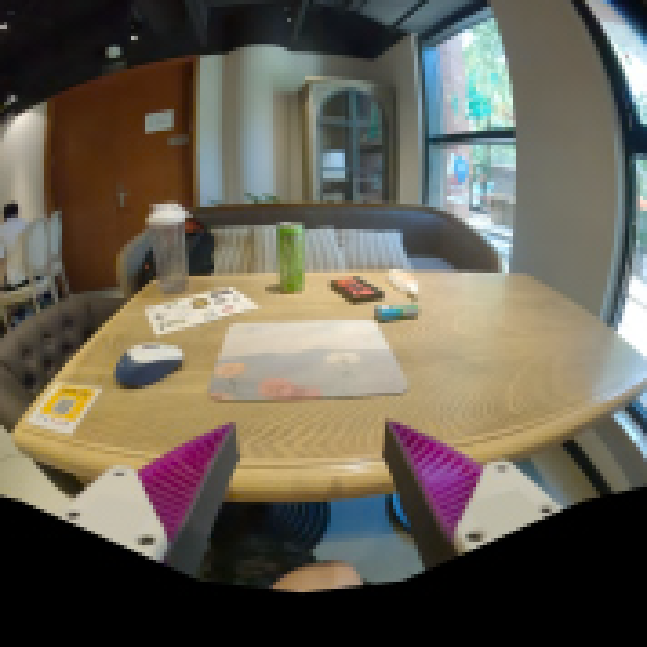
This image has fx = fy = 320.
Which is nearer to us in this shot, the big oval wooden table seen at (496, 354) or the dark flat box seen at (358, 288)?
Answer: big oval wooden table
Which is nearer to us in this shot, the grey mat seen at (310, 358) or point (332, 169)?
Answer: grey mat seen at (310, 358)
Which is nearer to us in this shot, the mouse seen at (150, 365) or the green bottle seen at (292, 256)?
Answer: mouse
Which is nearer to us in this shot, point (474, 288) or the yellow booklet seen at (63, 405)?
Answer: yellow booklet seen at (63, 405)
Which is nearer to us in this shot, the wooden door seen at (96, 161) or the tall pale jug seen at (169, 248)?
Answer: tall pale jug
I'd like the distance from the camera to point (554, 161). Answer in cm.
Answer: 99.6
